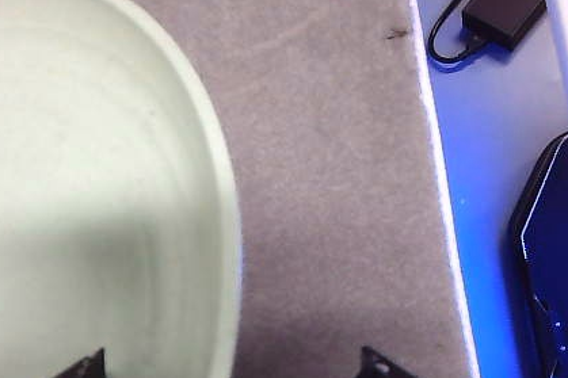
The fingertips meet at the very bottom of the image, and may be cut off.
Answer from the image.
Is the plate at (18,212) leftwards compared to the claw?
yes

After going 21 millimeters forward, am I still short of the plate at (18,212)?
yes

